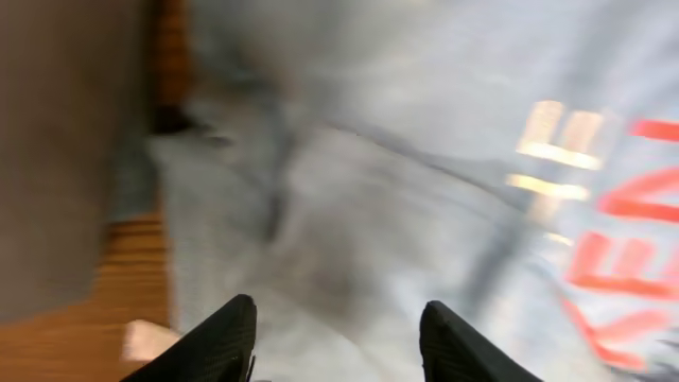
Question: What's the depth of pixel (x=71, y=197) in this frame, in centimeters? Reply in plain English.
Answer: The distance between the lens and pixel (x=71, y=197) is 11.0 centimeters.

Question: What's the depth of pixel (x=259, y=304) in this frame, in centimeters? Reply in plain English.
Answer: The distance between the lens and pixel (x=259, y=304) is 17.4 centimeters.

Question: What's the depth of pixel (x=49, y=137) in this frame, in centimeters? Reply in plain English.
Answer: The distance between the lens and pixel (x=49, y=137) is 9.4 centimeters.

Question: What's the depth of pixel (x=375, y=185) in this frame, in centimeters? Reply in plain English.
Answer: The distance between the lens and pixel (x=375, y=185) is 15.0 centimeters.

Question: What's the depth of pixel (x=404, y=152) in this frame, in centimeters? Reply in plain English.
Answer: The distance between the lens and pixel (x=404, y=152) is 14.4 centimeters.

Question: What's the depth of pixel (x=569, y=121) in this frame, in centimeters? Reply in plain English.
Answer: The distance between the lens and pixel (x=569, y=121) is 13.9 centimeters.

